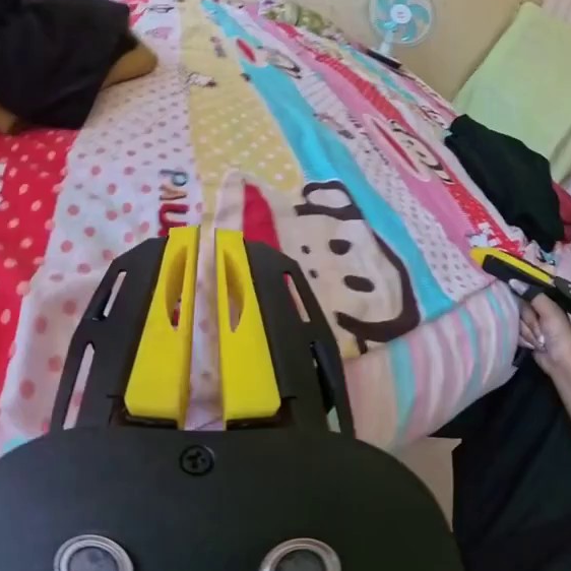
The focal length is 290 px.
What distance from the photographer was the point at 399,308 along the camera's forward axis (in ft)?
0.878

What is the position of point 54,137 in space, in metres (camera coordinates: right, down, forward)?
(-0.236, -0.150, 0.206)

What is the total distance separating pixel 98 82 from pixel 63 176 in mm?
159

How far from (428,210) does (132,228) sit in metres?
0.421

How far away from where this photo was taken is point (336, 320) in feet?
0.751

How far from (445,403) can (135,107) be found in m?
0.479

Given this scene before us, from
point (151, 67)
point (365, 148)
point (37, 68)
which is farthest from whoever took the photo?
point (365, 148)

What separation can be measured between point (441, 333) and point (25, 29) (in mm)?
564

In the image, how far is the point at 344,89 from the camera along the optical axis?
668 millimetres

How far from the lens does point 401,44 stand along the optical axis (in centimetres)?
129.3

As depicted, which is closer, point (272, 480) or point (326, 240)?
point (272, 480)

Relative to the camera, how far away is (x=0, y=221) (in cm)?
14.3

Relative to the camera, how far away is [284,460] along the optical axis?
0.177 feet

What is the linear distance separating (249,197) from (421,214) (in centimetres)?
27.5

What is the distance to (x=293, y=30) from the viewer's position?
1.041 m

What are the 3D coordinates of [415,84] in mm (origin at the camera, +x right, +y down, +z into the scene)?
(773, -1015, 1268)

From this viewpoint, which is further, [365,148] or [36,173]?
[365,148]

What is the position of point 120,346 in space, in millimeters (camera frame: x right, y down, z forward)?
(-43, 18, 68)

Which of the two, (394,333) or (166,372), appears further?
(394,333)

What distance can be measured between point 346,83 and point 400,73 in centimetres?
101.1

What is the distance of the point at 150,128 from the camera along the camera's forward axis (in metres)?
0.270

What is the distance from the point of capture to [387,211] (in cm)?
36.3

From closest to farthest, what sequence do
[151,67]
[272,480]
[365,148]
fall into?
[272,480] → [151,67] → [365,148]
